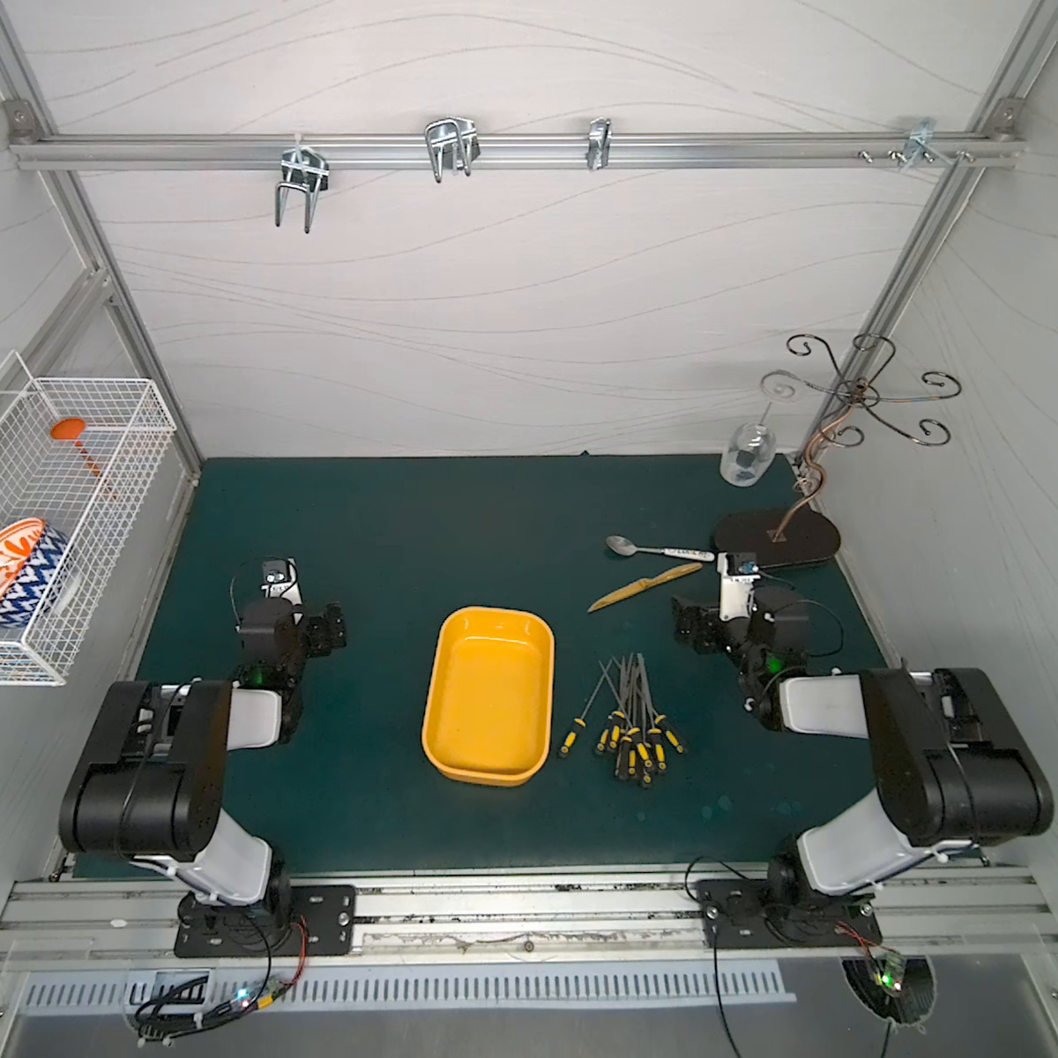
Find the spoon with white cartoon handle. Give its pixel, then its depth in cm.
(614, 543), 109.5 cm
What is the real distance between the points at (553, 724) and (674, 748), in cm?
17.8
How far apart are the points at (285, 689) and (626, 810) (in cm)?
46.1
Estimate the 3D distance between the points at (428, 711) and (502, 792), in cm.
14.4
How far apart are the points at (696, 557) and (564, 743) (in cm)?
40.9
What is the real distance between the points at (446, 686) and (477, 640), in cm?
8.5
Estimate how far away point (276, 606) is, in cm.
76.9
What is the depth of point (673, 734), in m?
0.88
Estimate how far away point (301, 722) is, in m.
0.75
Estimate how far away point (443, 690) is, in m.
0.93
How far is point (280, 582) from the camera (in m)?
0.83
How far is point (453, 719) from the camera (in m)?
0.92
